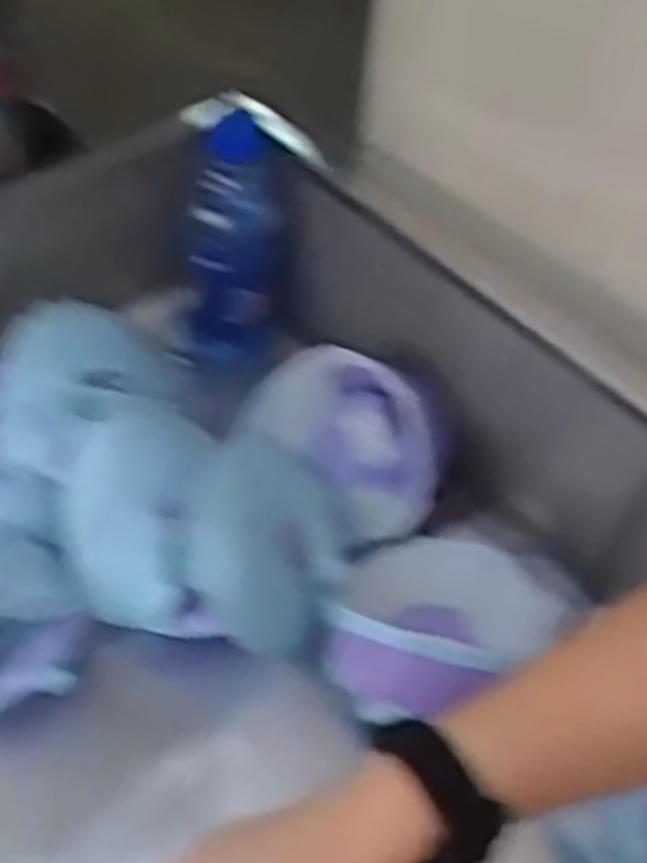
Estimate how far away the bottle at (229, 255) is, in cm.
84.2
